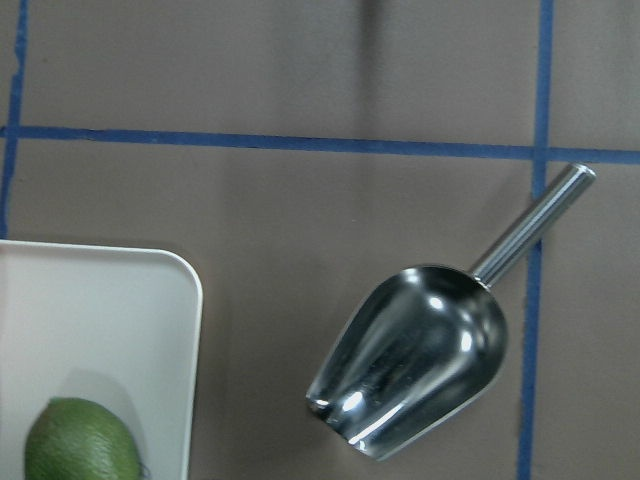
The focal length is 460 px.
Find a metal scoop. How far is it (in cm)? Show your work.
Position in the image: (421, 349)
Endpoints: (337, 432), (594, 174)
Apparent size = √((594 − 337)² + (432 − 174)²) = 364 px
True size ≈ 24.1 cm
Depth = focal length × true size ÷ apparent size = 460 × 24.1 ÷ 364 = 30.5 cm
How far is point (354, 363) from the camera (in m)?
0.313
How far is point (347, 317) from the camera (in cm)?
34.4
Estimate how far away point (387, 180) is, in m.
0.347
